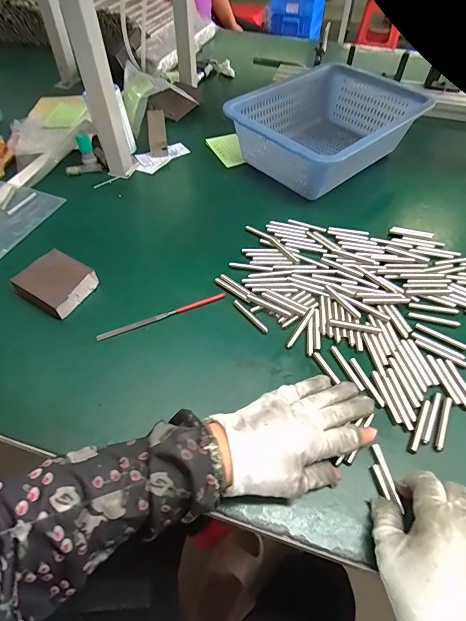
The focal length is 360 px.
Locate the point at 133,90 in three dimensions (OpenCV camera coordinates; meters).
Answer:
(-0.196, -0.430, 0.700)

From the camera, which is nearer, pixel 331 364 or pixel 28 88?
pixel 331 364

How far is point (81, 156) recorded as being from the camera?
2.119 ft

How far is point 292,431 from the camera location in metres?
0.305

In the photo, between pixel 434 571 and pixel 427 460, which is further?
pixel 427 460

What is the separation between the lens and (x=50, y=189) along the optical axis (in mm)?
608

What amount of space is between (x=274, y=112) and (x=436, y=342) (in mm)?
496

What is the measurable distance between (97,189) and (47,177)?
9.4 cm

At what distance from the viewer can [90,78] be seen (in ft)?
1.729

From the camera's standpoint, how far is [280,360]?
39.8cm

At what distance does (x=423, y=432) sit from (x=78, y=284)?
0.413 meters

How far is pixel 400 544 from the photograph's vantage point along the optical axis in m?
0.259

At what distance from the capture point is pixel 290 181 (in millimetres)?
589

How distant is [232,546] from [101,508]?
75.4 cm

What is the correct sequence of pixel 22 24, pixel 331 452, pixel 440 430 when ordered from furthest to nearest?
pixel 22 24 → pixel 440 430 → pixel 331 452

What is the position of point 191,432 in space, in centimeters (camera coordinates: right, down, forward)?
(-3.2, 9.4, 27.5)

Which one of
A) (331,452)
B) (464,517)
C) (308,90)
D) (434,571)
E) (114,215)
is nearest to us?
(434,571)

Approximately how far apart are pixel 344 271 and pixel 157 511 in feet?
1.173

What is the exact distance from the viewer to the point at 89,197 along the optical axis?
59.4 cm

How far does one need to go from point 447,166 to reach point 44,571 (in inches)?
32.70

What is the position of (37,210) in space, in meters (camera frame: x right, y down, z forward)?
(-0.304, -0.156, 0.557)

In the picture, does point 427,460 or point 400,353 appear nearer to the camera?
point 427,460

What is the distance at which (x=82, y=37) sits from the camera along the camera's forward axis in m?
0.485
